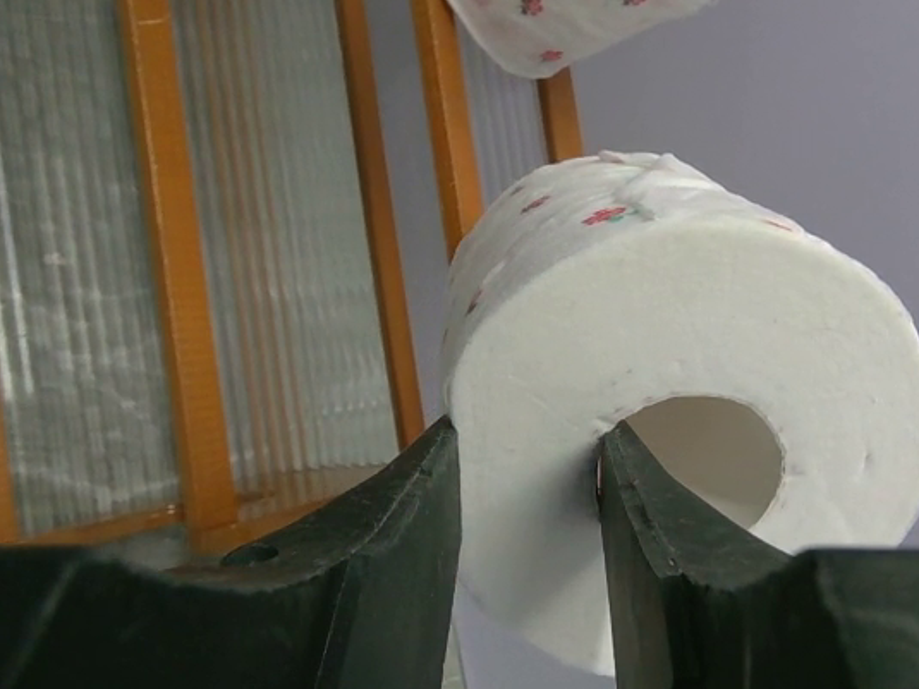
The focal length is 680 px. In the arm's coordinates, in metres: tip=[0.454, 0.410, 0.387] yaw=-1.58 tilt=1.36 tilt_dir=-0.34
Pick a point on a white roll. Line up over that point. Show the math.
White roll: at (620, 286)
Spot straight below the gripper: (531, 430)
Error right in the picture ≈ -0.016 m, after correcting for the viewing angle (in raw pixels, the point is right of the landing spot)
Error up in the picture ≈ 0.022 m
Picture right, in the arm's axes = (cos(yaw), sin(yaw)) = (cos(-1.58), sin(-1.58)) = (-0.009, -1.000)
Picture up, in the arm's axes = (-sin(yaw), cos(yaw)) = (1.000, -0.009)
Move = error right × picture right + error up × picture up = -0.016 × (-0.009, -1.000) + 0.022 × (1.000, -0.009) = (0.022, 0.016) m
Goal = tip + move = (0.454, 0.410) + (0.022, 0.016) = (0.476, 0.426) m
Length of the move = √(0.022² + 0.016²) = 0.027 m
Lined up before moving (within 0.02 m)? 0.027 ≥ 0.02, so no
